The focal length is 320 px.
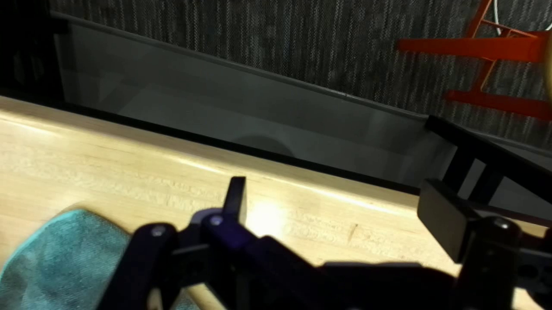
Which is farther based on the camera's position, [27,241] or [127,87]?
[127,87]

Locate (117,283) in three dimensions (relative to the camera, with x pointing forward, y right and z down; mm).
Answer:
(84, -42, 34)

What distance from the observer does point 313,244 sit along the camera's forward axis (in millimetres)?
312

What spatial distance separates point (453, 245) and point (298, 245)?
7.70 inches

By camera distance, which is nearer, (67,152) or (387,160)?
(67,152)

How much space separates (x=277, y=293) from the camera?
0.08 meters

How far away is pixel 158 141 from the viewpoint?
294 millimetres

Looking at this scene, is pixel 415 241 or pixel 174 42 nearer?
pixel 415 241

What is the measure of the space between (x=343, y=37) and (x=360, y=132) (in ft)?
1.05

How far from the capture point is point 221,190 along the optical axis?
0.30m

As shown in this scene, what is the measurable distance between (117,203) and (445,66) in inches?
42.01

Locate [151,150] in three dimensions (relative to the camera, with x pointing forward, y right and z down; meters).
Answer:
(0.288, -0.113, -0.005)

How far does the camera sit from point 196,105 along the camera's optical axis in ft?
3.57

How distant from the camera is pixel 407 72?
3.417 ft

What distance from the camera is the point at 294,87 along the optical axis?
1.06m

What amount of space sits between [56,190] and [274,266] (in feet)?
1.00

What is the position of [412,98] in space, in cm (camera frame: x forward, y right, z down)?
(107.0, 46.2, -19.2)

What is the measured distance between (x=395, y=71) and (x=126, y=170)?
3.155ft

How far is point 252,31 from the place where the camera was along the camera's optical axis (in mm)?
1020

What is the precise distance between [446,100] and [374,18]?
368mm

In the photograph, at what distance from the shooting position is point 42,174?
29.9 centimetres
